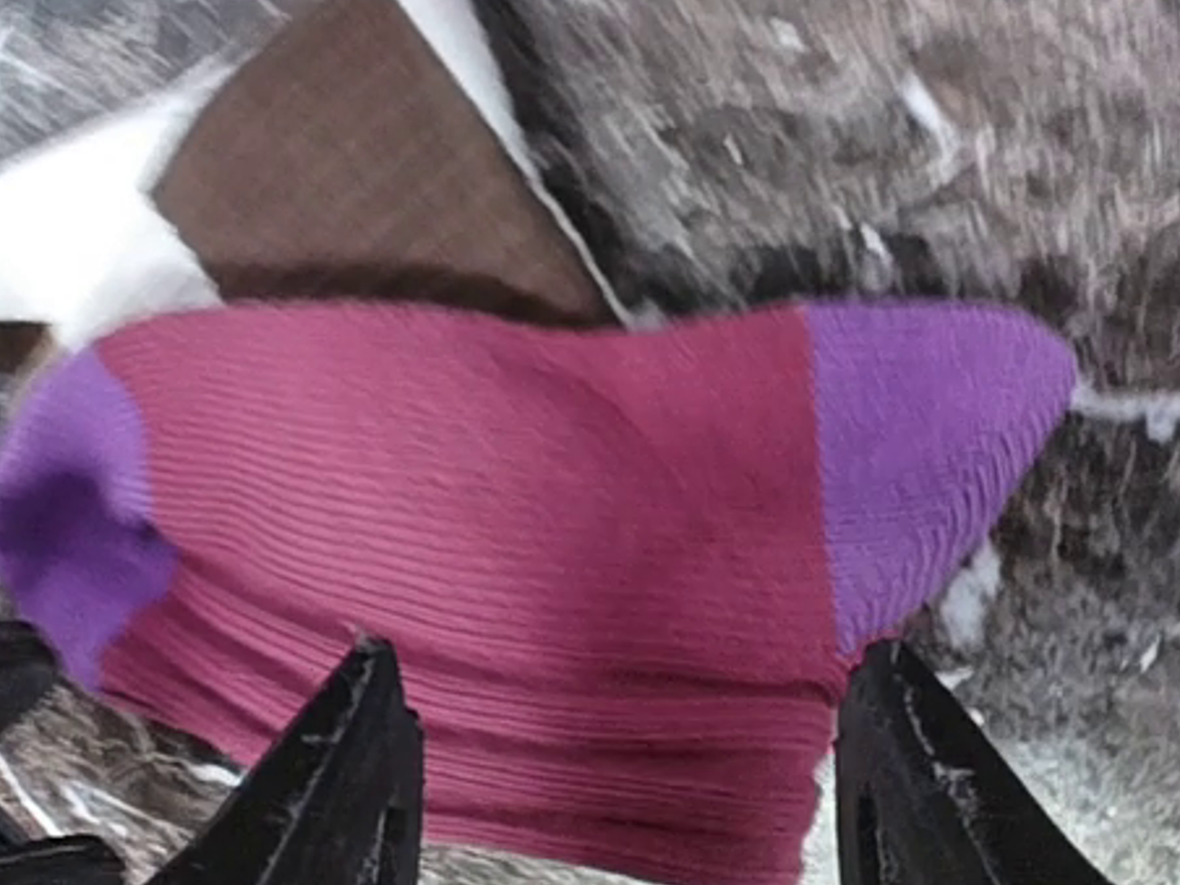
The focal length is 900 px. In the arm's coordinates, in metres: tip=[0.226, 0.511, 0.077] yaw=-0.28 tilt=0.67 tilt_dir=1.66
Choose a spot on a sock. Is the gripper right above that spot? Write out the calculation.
Sock: at (627, 549)
Spot straight below the gripper: (705, 616)
Gap right in the image: about -0.010 m
Gap up in the image: about 0.009 m
Image right, in the arm's axes = (cos(yaw), sin(yaw)) = (cos(-0.28), sin(-0.28)) = (0.961, -0.276)
Image up, in the arm's axes = (-sin(yaw), cos(yaw)) = (0.276, 0.961)
Move = gap right * image right + gap up * image up = -0.010 * (0.961, -0.276) + 0.009 * (0.276, 0.961) = (-0.007, 0.011) m
New position = tip + move = (0.226, 0.511) + (-0.007, 0.011) = (0.219, 0.522) m
Distance to move = sqrt((-0.007)^2 + 0.011^2) = 0.013 m
Lined up (within 0.02 m)? 0.013 < 0.02, so yes
